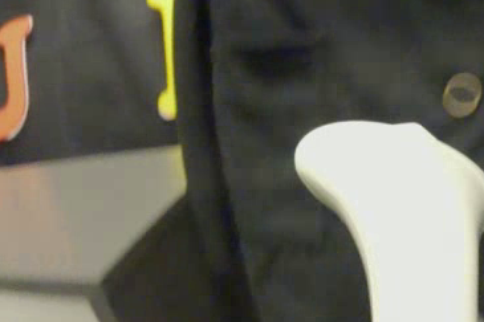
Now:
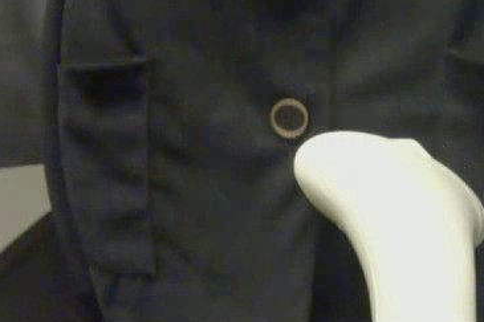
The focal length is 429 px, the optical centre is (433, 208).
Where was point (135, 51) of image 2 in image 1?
[305, 31]
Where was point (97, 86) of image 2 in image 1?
[262, 65]
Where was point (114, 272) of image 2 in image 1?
[274, 247]
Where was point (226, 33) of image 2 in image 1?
[395, 16]
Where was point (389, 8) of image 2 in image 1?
out of view
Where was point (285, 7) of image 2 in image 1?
out of view
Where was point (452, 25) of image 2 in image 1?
out of view
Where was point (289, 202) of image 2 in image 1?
hidden
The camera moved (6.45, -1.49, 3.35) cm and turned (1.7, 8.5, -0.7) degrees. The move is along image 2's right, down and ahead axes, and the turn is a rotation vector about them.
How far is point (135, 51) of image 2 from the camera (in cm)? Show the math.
Same point in image 1: (305, 31)
Lens distortion: too large to triangulate
Estimated depth ≈ 19.6 cm
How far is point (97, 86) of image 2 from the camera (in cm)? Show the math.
Same point in image 1: (262, 65)
Lens distortion: too large to triangulate
Estimated depth ≈ 19.2 cm
